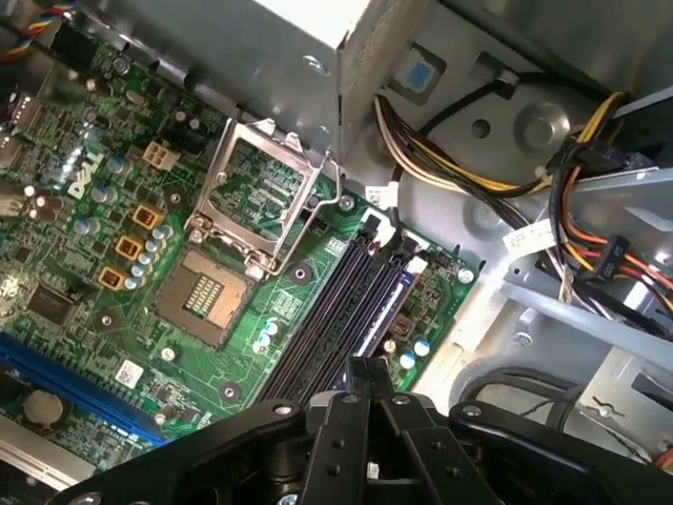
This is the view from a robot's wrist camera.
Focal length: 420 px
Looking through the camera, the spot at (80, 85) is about 20.3 centimeters away.
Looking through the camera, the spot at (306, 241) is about 21.5 centimeters away.
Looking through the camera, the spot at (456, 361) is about 23.6 centimeters away.
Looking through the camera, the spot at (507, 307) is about 23.3 centimeters away.
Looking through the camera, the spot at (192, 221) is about 20.9 centimeters away.
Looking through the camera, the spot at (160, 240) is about 21.3 centimeters away.
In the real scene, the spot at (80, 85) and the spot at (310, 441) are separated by 20.3 centimeters, point to point.
